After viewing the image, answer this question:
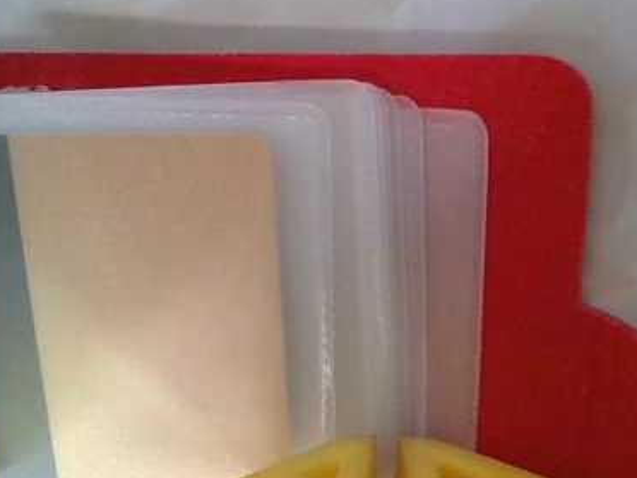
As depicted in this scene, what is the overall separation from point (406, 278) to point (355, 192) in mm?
13

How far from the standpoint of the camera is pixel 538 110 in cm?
7.5

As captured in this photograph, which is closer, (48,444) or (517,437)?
(517,437)

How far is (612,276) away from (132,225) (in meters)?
0.062

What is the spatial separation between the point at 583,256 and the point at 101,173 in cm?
6.3

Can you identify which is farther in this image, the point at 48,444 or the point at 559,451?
the point at 48,444

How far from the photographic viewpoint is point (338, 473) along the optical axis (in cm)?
7.9

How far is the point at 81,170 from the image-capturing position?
0.094m

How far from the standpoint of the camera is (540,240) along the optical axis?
3.08 inches

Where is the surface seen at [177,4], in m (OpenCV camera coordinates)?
(-0.020, -0.033, 0.096)

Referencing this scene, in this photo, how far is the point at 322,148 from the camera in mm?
82

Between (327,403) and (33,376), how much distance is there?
0.046 meters

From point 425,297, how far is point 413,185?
0.048 feet

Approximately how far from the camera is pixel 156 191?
0.091m

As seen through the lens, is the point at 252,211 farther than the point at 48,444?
No

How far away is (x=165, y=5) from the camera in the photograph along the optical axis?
0.317 ft

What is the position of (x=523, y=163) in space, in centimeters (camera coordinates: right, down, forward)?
(2.4, -0.9, 7.7)

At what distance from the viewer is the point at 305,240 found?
8.5 centimetres

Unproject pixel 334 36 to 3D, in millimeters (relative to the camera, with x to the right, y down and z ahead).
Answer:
(2, -26, 86)

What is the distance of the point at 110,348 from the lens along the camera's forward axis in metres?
0.099

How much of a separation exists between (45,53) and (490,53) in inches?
2.70
